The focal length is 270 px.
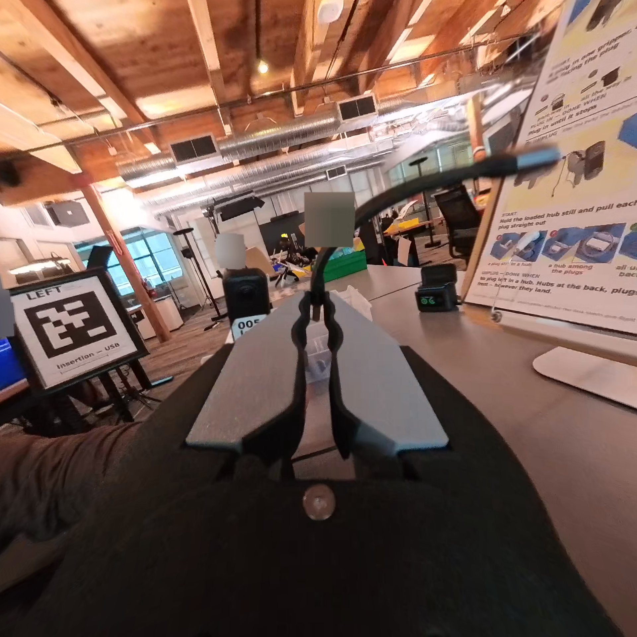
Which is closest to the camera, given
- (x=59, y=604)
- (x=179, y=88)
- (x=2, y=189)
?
(x=59, y=604)

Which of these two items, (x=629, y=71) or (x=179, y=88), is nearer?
(x=629, y=71)

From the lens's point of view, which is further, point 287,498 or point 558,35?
point 558,35

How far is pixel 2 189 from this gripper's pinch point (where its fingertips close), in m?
6.60

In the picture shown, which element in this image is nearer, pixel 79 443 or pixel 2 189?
pixel 79 443

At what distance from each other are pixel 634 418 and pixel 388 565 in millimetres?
325

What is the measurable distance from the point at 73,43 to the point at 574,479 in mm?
4312

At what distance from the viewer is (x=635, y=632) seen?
0.13 m

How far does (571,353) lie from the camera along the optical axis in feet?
1.07

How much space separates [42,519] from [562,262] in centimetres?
61.6

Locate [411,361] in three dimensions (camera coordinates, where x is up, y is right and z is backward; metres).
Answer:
(-0.014, 0.031, -0.089)

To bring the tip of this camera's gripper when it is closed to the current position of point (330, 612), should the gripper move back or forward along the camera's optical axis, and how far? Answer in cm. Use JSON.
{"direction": "back", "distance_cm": 11.5}

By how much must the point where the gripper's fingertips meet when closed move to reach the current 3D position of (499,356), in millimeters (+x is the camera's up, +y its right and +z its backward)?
(-66, 249, -214)

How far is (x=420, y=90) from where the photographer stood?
4.76m

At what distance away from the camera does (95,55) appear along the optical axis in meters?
2.83

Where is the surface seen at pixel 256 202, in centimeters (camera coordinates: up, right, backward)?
(76.5, -41.0, -176.9)

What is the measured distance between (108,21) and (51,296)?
354.5 cm

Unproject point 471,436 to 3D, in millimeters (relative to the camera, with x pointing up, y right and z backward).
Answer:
(-29, 38, -66)

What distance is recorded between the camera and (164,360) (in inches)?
152.15

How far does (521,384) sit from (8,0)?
12.334 ft

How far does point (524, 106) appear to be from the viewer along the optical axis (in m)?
4.29

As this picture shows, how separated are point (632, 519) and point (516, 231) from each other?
255mm

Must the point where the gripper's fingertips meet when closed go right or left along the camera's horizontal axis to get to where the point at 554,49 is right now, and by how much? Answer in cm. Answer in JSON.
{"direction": "right", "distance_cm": 25.5}

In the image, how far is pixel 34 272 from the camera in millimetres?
1718

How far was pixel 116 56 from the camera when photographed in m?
2.92

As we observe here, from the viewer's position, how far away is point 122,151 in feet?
14.27

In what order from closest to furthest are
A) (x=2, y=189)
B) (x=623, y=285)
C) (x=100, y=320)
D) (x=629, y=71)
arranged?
(x=623, y=285)
(x=629, y=71)
(x=100, y=320)
(x=2, y=189)
